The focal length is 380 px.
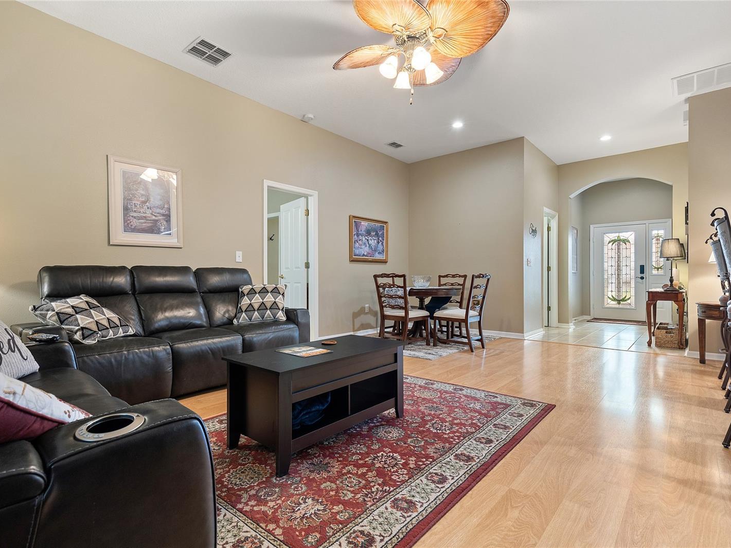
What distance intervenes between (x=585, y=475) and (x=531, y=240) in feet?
15.0

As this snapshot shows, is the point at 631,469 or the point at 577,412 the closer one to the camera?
the point at 631,469

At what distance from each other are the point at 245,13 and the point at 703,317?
4789 mm

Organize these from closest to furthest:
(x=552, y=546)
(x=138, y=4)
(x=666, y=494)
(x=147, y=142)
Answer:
(x=552, y=546)
(x=666, y=494)
(x=138, y=4)
(x=147, y=142)

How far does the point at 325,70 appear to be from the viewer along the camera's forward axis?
373 cm

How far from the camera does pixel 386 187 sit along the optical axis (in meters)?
6.40

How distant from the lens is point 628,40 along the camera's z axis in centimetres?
330

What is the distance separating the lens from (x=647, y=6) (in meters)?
2.90

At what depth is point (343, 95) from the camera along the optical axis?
168 inches

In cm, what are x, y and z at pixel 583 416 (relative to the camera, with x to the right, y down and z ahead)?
(139, 91, 252)

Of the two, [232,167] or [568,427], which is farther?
[232,167]

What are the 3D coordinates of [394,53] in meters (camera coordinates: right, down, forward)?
(0.22, -1.67, 2.92)

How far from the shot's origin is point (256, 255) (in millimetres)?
4372

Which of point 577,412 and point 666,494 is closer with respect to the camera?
point 666,494

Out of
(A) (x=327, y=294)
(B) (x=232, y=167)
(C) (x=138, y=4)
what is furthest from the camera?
(A) (x=327, y=294)

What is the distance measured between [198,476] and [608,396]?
3.03 metres

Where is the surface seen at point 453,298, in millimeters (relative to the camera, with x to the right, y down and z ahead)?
(1432, 396, 6333)

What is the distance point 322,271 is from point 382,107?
7.20ft

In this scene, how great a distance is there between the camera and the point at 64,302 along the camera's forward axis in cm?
252

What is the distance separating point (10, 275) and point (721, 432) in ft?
15.4

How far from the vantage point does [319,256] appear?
514cm

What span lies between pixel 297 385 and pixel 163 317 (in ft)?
6.18

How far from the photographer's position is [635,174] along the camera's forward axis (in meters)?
6.29
